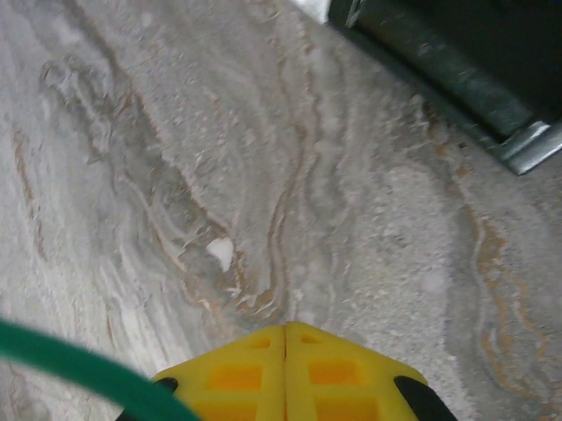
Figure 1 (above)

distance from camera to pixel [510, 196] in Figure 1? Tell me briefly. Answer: Around 171 mm.
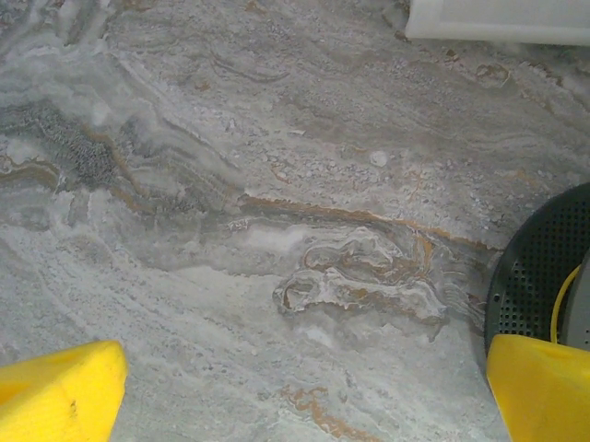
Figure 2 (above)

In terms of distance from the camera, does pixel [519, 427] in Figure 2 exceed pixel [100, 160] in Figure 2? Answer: No.
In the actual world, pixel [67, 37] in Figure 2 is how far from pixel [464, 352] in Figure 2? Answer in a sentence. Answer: They're about 319 mm apart.
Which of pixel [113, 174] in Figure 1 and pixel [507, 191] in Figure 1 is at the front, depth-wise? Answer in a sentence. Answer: It's pixel [507, 191] in Figure 1.
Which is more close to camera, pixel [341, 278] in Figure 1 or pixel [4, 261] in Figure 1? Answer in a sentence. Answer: Pixel [341, 278] in Figure 1 is nearer the lens.
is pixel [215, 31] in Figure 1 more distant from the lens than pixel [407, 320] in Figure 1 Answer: Yes.
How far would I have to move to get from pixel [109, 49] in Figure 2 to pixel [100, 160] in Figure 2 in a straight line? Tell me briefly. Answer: Somewhere around 73 mm.
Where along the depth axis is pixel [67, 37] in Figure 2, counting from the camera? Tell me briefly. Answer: 230 mm from the camera.
